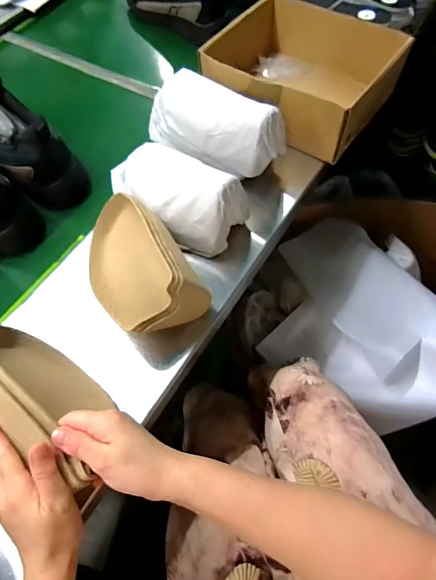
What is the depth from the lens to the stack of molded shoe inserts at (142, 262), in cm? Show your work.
Edges: (109, 198), (192, 321)
Actual size across the line of sight ≈ 18.5 cm
Size in pixels = sqrt((192 - 109)^2 + (321 - 198)^2) = 148 px
Focal length ≈ 400 px
Depth = focal length * actual size / size in pixels = 400 * 18.5 / 148 = 50.0 cm
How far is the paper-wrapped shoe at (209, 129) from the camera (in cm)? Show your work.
Edges: (154, 97), (283, 153)
Actual size across the line of sight ≈ 20.6 cm
Size in pixels = sqrt((283 - 154)^2 + (153 - 97)^2) = 141 px
Depth = focal length * actual size / size in pixels = 400 * 20.6 / 141 = 58.4 cm
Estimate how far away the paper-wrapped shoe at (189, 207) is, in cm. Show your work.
Edges: (119, 164), (225, 250)
Actual size across the line of sight ≈ 18.9 cm
Size in pixels = sqrt((225 - 119)^2 + (250 - 164)^2) = 136 px
Depth = focal length * actual size / size in pixels = 400 * 18.9 / 136 = 55.6 cm
